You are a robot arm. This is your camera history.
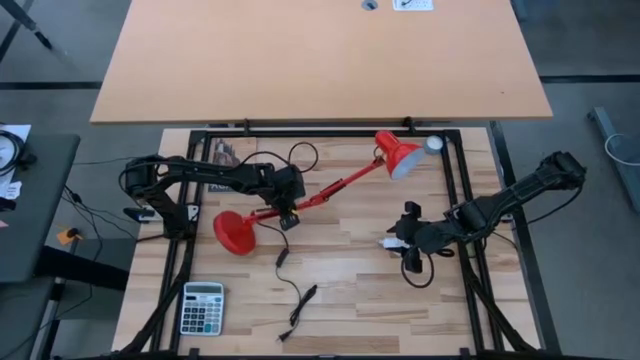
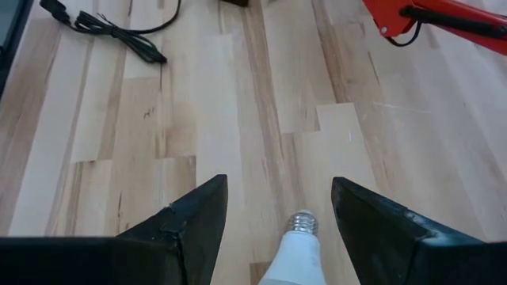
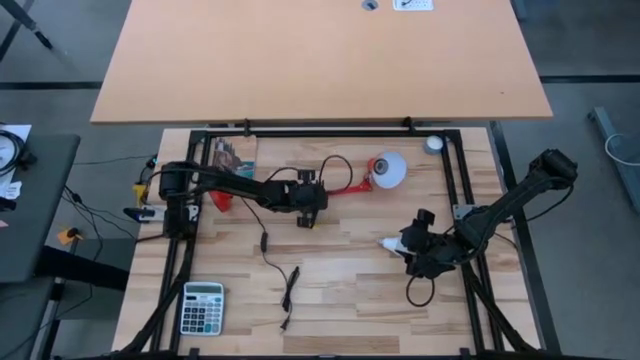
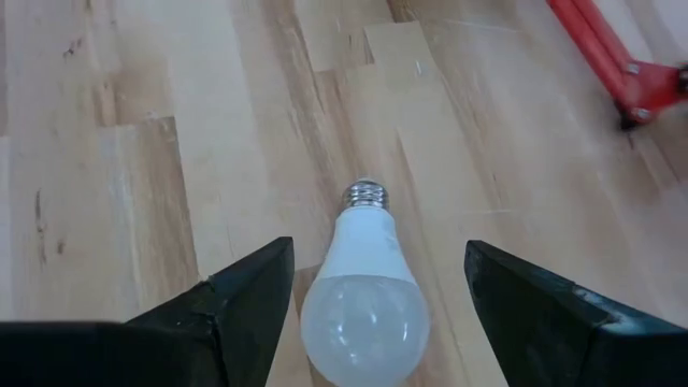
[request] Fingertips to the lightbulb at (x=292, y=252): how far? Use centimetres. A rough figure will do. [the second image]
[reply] About 11 cm from the lightbulb at (x=292, y=252).
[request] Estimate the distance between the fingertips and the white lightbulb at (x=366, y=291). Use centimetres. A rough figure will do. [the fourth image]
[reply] I'd put it at 4 cm.
